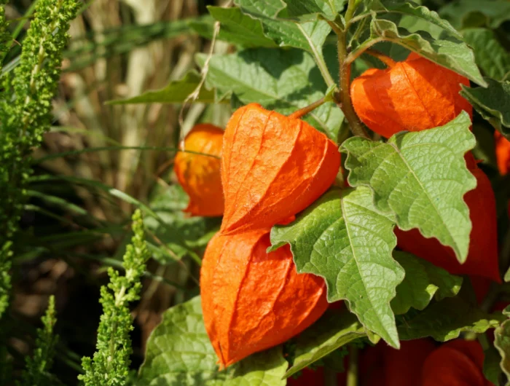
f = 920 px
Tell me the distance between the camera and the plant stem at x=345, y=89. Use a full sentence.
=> The estimated depth of the plant stem at x=345, y=89 from the camera is 33.4 cm.
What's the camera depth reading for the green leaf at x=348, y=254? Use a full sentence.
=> The distance between the lens and the green leaf at x=348, y=254 is 31.5 cm.
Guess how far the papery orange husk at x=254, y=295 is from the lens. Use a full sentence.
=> Along the camera's viewing axis, the papery orange husk at x=254, y=295 is 32.7 cm out.
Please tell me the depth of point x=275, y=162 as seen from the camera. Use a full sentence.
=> The distance between the lens and point x=275, y=162 is 31.4 cm.
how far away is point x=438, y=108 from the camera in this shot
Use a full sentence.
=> Measured from the camera, point x=438, y=108 is 31.8 cm away.
